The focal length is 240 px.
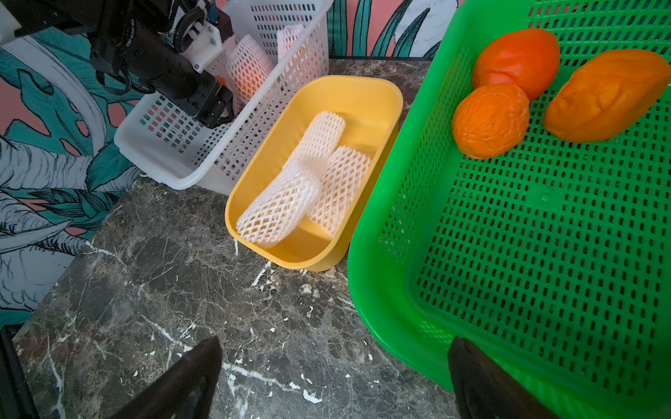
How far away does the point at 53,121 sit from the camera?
0.431 m

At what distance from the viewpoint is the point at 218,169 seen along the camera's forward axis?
301mm

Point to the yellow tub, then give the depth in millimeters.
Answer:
[362,94], 326 millimeters

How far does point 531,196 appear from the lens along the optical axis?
246 millimetres

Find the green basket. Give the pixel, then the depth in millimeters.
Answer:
[545,253], 226 millimeters

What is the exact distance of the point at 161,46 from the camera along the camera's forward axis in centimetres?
28.6

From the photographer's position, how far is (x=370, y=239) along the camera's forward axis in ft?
0.616

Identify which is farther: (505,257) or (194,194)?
(194,194)

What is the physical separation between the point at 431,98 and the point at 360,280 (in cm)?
17.2

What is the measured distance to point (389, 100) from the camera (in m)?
0.303

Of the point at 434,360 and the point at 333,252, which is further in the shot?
the point at 333,252

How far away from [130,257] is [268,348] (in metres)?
0.330

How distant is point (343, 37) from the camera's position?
18.10 inches

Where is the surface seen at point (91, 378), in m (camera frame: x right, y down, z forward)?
(-0.356, 0.229, 0.332)

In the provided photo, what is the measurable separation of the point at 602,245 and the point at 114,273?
0.665m

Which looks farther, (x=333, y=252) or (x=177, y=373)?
(x=333, y=252)

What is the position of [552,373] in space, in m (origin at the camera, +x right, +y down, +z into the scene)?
(0.174, 0.123, 0.188)

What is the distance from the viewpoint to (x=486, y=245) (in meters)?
0.244

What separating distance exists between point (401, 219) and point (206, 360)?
0.181 meters
